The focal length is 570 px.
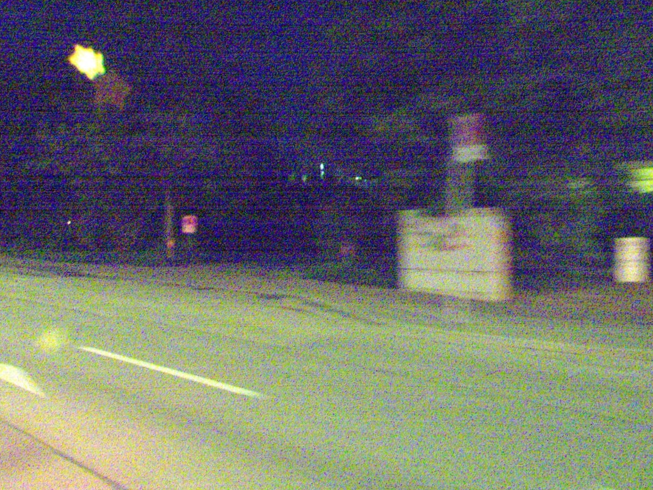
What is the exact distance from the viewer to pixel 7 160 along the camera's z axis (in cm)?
2611

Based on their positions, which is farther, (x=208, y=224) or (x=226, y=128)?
(x=208, y=224)

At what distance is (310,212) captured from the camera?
27.0 m

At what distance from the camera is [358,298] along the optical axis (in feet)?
35.9

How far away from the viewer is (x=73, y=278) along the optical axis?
1670 centimetres

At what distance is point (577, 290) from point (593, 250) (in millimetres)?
888

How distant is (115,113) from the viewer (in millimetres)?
17187

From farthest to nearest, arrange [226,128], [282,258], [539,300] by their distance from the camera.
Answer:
[282,258], [226,128], [539,300]

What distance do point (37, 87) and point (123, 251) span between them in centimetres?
1034

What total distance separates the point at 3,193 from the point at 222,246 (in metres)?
10.0

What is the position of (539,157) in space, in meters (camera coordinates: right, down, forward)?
(4.13, -1.65, 10.93)

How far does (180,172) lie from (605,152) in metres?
15.4

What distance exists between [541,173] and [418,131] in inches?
92.3

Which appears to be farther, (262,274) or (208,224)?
(208,224)

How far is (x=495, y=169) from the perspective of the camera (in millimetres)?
10573

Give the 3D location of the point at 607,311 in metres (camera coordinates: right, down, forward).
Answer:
(4.96, 1.13, 10.12)

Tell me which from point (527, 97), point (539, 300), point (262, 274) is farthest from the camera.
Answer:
point (262, 274)

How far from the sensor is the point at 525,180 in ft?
33.7

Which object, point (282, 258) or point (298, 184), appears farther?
point (298, 184)

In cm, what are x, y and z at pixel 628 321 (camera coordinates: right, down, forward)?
(471, 115, 897)

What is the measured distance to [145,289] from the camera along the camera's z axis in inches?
537

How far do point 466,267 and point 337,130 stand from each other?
220 inches

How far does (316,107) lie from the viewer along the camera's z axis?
14458 mm
